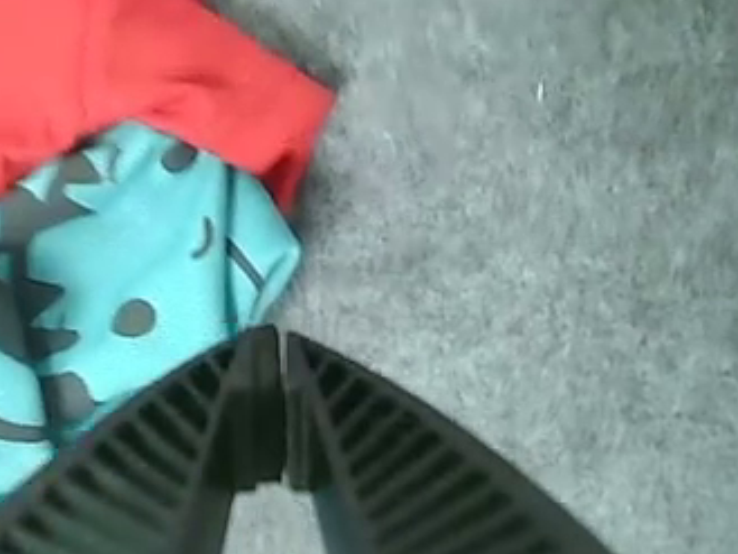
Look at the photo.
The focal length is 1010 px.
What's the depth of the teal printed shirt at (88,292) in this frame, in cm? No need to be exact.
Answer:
Around 24 cm.
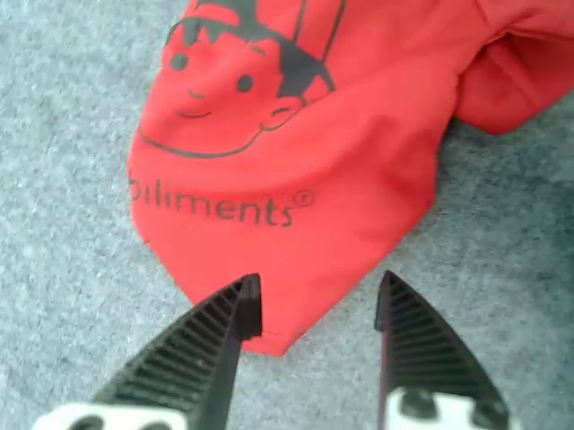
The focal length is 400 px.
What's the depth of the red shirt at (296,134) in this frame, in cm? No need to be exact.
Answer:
Around 21 cm.
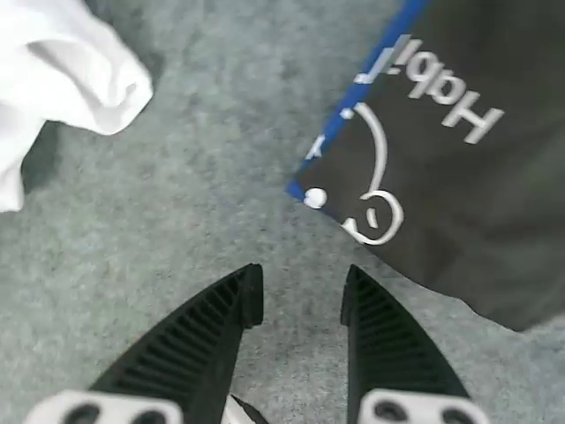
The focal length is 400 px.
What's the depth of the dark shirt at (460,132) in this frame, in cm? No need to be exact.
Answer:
Around 19 cm.
